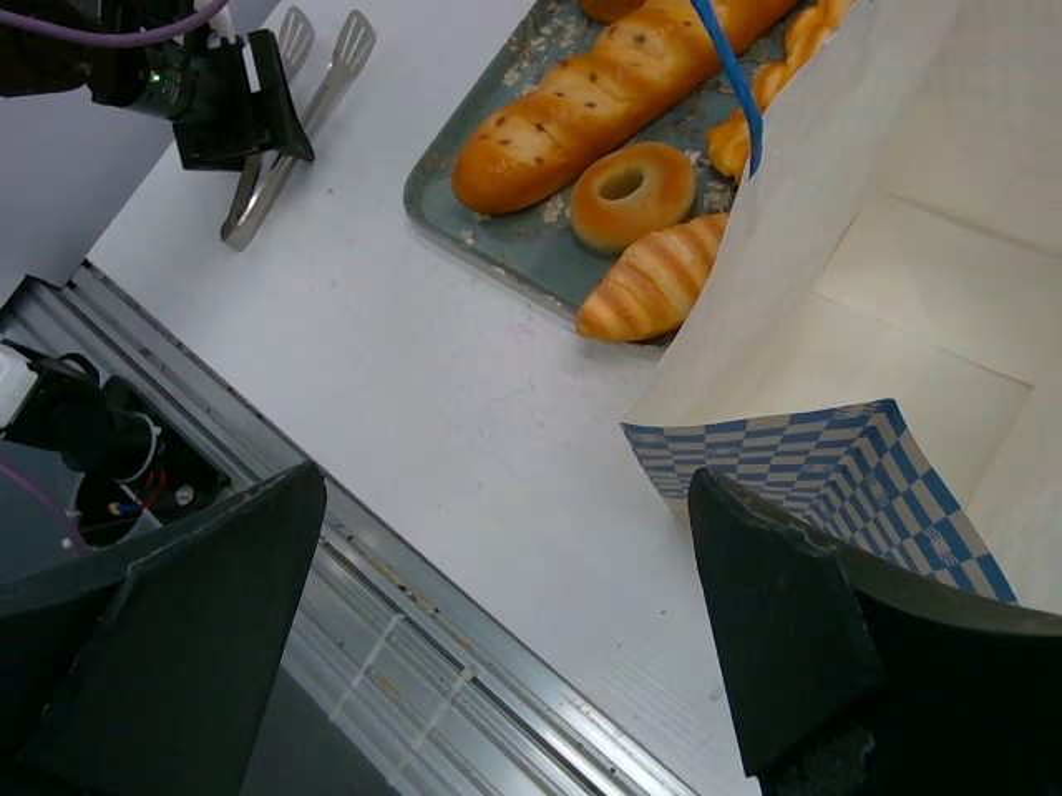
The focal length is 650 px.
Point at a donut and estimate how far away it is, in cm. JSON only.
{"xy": [639, 189], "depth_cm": 48.2}
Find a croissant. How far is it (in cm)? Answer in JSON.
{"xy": [643, 299], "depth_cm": 44.6}
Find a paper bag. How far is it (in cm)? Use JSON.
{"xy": [880, 307], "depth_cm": 44.3}
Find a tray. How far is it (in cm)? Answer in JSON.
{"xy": [528, 247], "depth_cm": 54.2}
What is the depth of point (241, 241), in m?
0.65
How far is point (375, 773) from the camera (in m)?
0.46
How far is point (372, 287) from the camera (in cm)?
58.8
